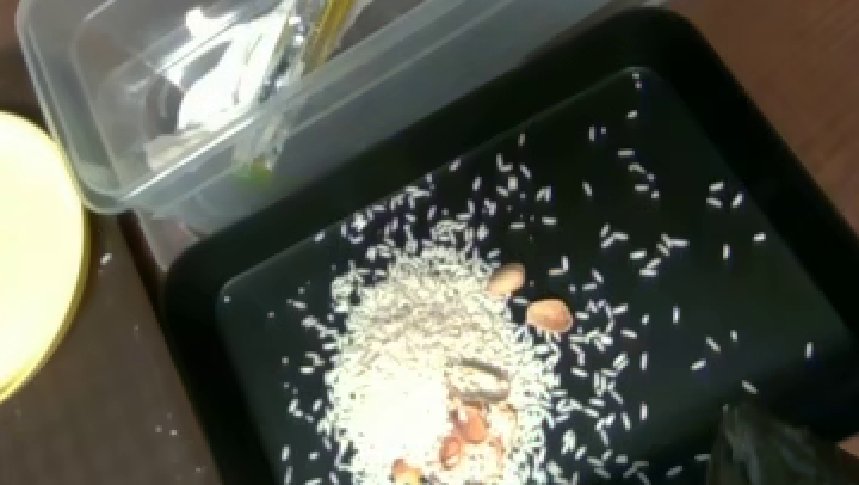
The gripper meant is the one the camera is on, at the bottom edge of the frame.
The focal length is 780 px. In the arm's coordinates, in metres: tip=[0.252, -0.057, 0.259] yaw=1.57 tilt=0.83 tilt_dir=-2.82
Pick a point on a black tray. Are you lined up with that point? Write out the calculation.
Black tray: pixel (800, 292)
Going straight down, the gripper lands at: (523, 467)
Gap right in the picture ≈ 0.116 m
Gap up in the picture ≈ 0.067 m
Picture right, in the arm's axes = (cos(yaw), sin(yaw)) = (cos(1.57), sin(1.57)) = (0.001, 1.000)
Picture up, in the arm's axes = (-sin(yaw), cos(yaw)) = (-1.000, 0.001)
Move = gap right · picture right + gap up · picture up = 0.116 · (0.001, 1.000) + 0.067 · (-1.000, 0.001) = (-0.067, 0.116) m
New position = tip + move = (0.252, -0.057) + (-0.067, 0.116) = (0.185, 0.059) m
Distance to move = √((-0.067)² + 0.116²) = 0.134 m
Lined up (within 0.02 m)? 0.134 ≥ 0.02, so no
